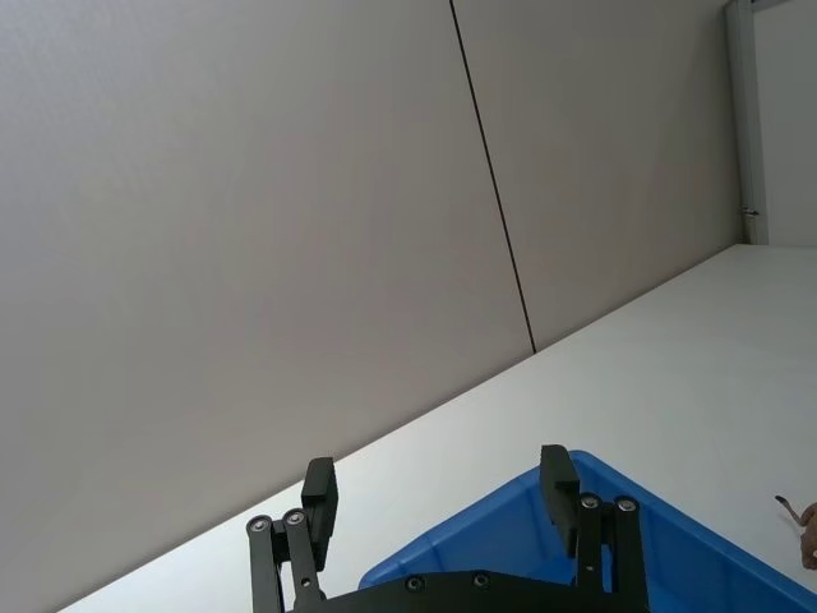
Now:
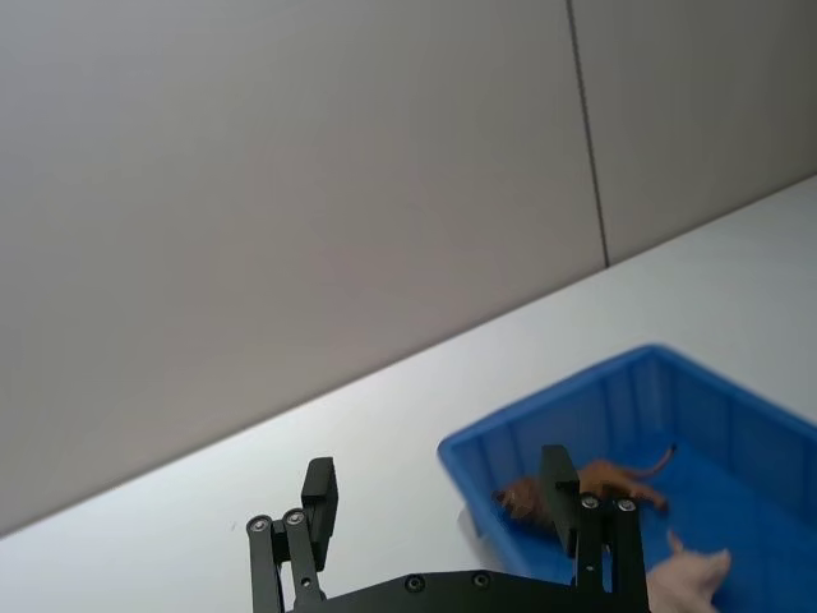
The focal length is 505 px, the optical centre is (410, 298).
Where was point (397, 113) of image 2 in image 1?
[321, 213]
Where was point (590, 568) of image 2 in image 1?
on the gripper
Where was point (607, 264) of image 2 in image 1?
[534, 350]
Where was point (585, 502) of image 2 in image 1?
on the gripper
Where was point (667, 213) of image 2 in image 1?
[588, 297]
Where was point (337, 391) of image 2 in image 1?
[265, 500]
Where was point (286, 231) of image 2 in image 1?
[207, 335]
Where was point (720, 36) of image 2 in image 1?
[620, 137]
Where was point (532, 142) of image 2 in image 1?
[456, 236]
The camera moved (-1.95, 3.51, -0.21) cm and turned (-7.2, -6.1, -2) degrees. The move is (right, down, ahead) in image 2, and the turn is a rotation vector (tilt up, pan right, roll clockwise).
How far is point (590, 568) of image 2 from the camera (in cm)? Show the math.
Same point in image 1: it moves with the camera, so can't triangulate
Estimated depth: about 13.7 cm
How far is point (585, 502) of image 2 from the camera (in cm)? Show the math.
Same point in image 1: it moves with the camera, so can't triangulate
Estimated depth: about 15.3 cm
